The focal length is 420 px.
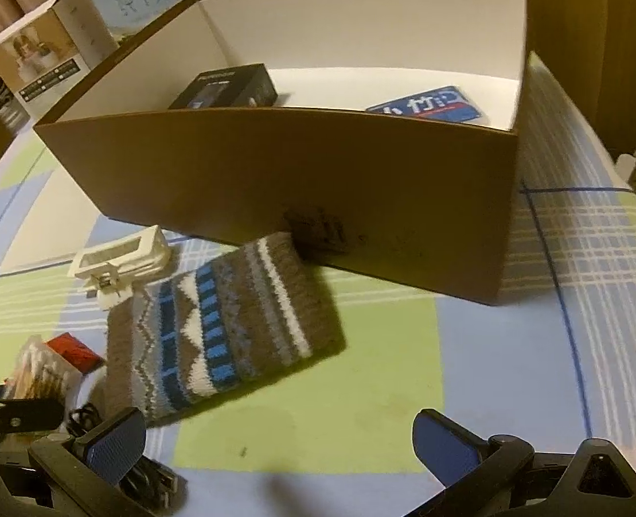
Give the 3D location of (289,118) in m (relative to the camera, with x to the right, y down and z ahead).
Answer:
(-0.011, -0.061, 0.179)

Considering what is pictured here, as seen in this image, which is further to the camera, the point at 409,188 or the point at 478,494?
the point at 409,188

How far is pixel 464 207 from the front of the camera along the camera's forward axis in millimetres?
177

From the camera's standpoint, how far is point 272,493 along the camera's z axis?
18.9cm

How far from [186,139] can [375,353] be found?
15.5 centimetres

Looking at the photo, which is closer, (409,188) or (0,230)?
(409,188)

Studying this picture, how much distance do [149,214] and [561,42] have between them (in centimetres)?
70.6

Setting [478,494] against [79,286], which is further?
[79,286]

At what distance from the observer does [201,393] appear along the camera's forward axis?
218 mm

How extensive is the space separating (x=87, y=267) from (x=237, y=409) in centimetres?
17.1

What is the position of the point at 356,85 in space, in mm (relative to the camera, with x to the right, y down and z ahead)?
(39, -168, 392)

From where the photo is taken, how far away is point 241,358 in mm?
221

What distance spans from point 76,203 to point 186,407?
0.294m

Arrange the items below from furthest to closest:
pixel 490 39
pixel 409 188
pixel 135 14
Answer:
pixel 135 14, pixel 490 39, pixel 409 188

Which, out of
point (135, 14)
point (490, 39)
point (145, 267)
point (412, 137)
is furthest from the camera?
point (135, 14)

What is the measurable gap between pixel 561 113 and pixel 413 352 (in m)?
0.254

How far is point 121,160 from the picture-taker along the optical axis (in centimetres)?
26.8

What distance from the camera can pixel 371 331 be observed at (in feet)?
0.772

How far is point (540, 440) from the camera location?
174 mm

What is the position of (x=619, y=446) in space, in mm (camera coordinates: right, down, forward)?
(152, 85, 158)

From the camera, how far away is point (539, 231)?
0.248 m

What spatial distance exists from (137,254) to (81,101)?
157mm

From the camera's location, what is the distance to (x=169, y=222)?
32.0 centimetres
